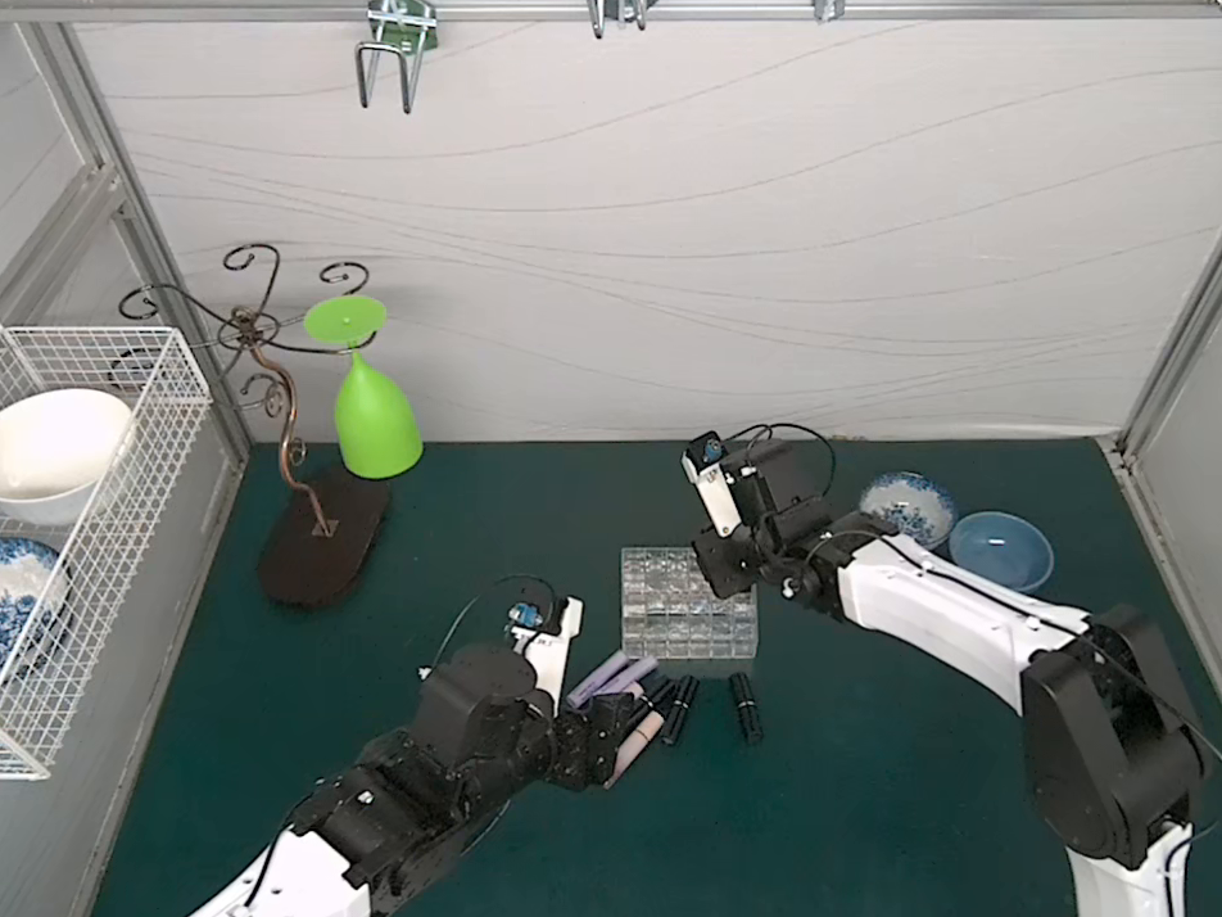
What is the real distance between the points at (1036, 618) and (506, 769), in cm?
36.0
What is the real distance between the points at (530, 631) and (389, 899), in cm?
20.7
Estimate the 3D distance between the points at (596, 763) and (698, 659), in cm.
34.0
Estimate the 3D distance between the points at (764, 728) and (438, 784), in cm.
45.5
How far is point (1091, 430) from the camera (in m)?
1.275
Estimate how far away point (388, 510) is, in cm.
115.7
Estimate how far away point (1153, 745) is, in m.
0.556
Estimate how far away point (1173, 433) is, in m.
1.216
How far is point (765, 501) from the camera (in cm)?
76.6
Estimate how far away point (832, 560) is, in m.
0.698
